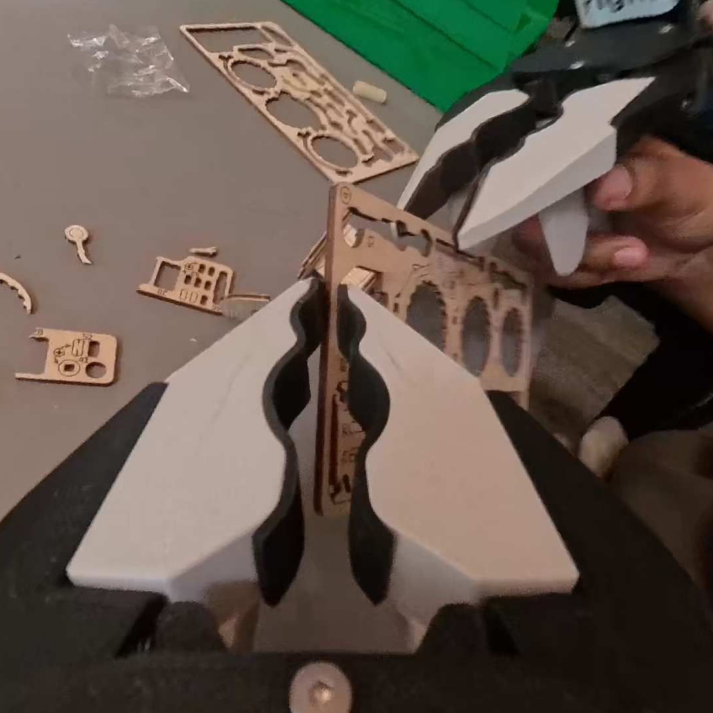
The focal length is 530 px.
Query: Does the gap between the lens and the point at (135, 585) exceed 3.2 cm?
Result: Yes
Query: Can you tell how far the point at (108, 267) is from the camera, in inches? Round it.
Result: About 9 in
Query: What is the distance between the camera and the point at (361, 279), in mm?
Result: About 149 mm
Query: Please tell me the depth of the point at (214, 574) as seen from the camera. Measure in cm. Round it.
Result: About 7 cm
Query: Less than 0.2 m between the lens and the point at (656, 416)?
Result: No
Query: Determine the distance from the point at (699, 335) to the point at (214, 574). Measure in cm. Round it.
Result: About 39 cm
